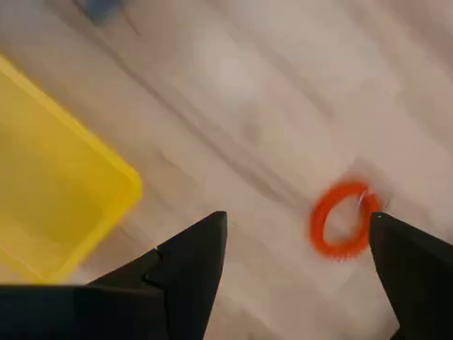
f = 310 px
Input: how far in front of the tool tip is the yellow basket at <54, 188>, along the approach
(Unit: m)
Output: 0.077 meters.
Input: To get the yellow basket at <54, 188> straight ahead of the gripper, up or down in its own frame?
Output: Down.
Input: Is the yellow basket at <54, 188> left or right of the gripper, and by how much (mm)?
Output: Left by 144 millimeters.
